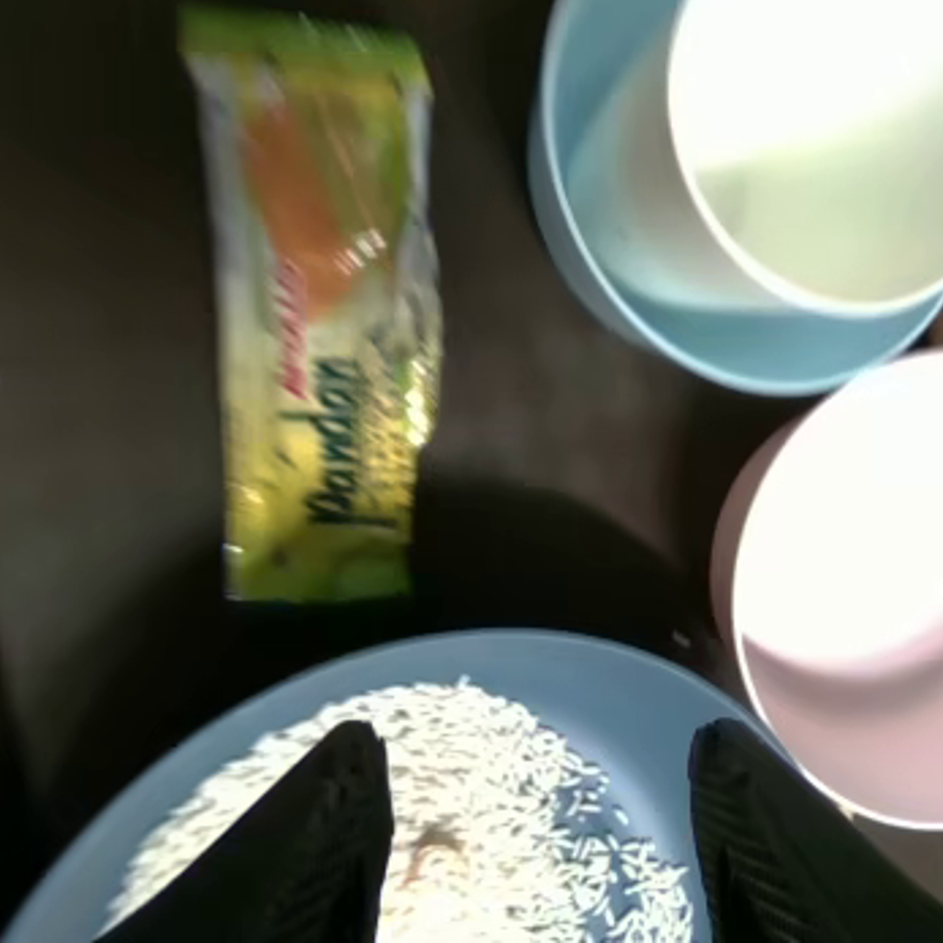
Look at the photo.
[request] Tell me the end-effector-frame translation to the light-blue bowl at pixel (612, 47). Reply in plain English.
[reply] To touch the light-blue bowl, the robot must shift its gripper 19 mm to the right, 68 mm up and 147 mm forward.
[request] Is my end effector aligned on the loose rice inside 50 mm? Write 1 for yes and 0 for no.
[reply] 0
[request] Looking down the gripper's axis, how far ahead of the tips is the green-and-orange wrapper? Reply in plain English.
[reply] Projected onto the approach axis, the distance from the fingertips to the green-and-orange wrapper comes to 129 mm.
[request] What side-to-side motion aligns the claw with the blue plate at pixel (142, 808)? Reply in plain English.
[reply] The left/right gap between the gripper fingers and the blue plate measures 84 mm to the left.
[request] Which way, and how far, should the hand shift sideways to be centered on the green-and-orange wrapper? Reply in plain English.
[reply] The TCP must translate sideways to align with the green-and-orange wrapper, by 48 mm to the left.
[request] How far ahead, along the approach direction, is the cream cup from the gripper fingers? Reply in plain English.
[reply] The cream cup lies ahead of the gripper tips, along the gripper axis, by 131 mm.
[request] Would a 200 mm advance of the TCP along its approach vector fall short of the loose rice? Write 1 for yes and 0 for no.
[reply] 0
